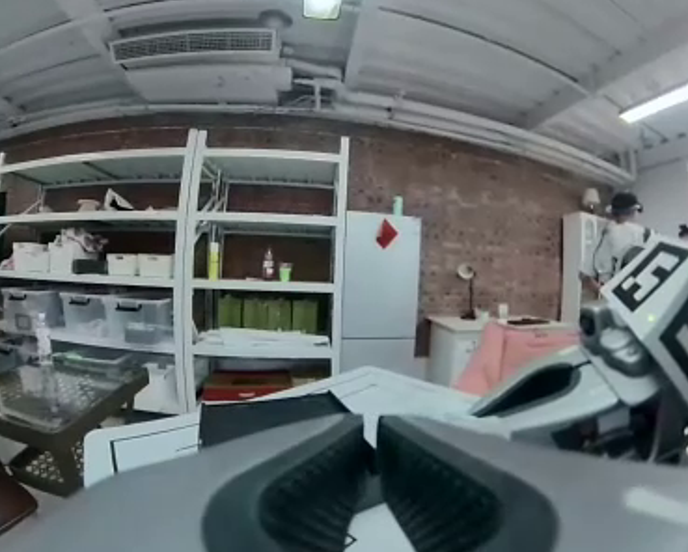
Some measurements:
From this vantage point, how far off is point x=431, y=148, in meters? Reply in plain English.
In this image, the depth of point x=431, y=148 is roughly 2.542 meters.
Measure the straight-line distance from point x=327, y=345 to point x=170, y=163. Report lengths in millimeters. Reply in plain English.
Point x=170, y=163 lies at a distance from point x=327, y=345 of about 1712 millimeters.
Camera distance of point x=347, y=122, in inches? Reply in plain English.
Point x=347, y=122 is at a depth of 95.7 inches.
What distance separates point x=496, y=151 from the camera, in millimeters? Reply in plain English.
The estimated depth of point x=496, y=151 from the camera is 2643 millimeters.
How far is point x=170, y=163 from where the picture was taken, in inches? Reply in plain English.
Measured from the camera, point x=170, y=163 is 70.8 inches away.
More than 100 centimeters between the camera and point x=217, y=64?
yes
